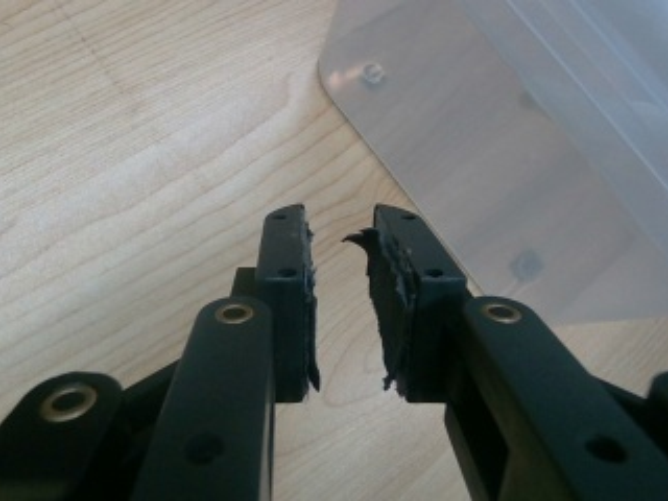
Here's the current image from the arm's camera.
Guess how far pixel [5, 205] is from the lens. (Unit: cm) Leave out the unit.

16.8

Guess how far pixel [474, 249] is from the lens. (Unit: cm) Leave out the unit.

19.8

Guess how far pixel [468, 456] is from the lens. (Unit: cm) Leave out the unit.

7.4

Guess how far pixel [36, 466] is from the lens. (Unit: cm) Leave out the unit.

4.8

